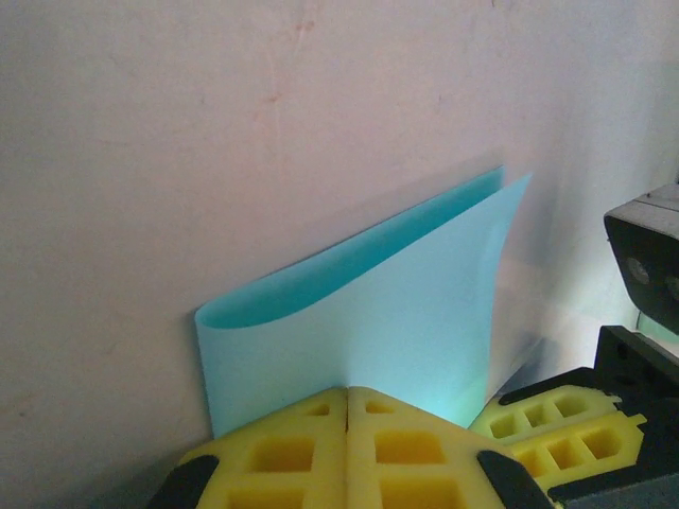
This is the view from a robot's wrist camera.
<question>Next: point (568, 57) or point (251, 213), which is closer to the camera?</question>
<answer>Point (251, 213)</answer>
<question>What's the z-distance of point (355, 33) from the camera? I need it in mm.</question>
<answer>70 mm</answer>
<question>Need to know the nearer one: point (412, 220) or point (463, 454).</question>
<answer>Point (463, 454)</answer>
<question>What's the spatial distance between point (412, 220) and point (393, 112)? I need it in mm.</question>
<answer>24 mm</answer>
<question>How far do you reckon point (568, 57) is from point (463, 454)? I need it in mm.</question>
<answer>126 mm</answer>
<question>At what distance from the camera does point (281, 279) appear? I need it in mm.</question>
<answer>72 mm</answer>
